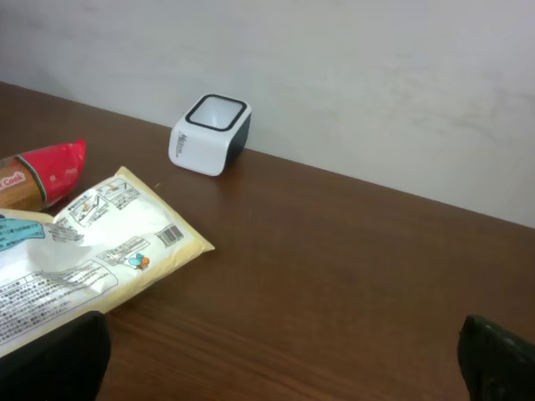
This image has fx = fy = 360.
To center on the yellow packet at (54, 262), the arm must translate left.
The yellow packet at (54, 262) sits 10.4 inches from the camera.
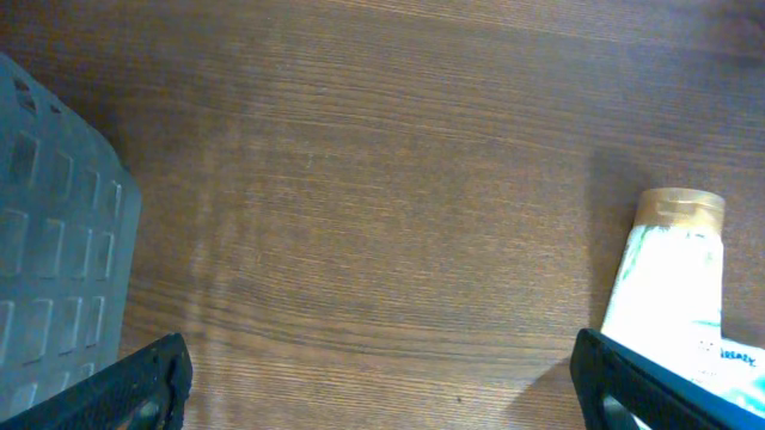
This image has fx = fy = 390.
To center on the grey basket at (54, 227), the arm must translate left.
The grey basket at (54, 227) sits 7.4 inches from the camera.
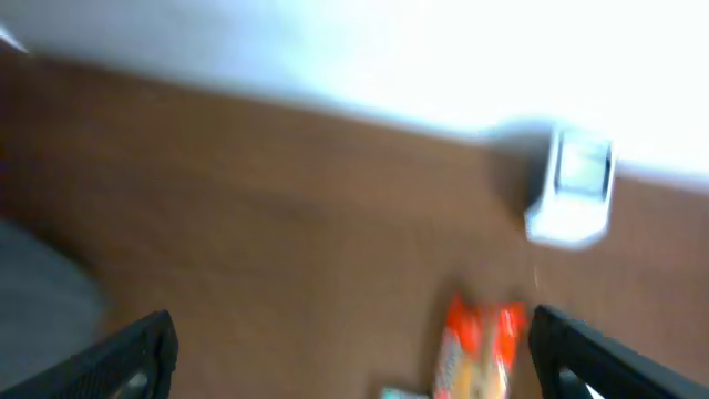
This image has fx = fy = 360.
To center on the orange packet at (482, 344), the arm must translate right.
The orange packet at (482, 344) sits 15.8 inches from the camera.
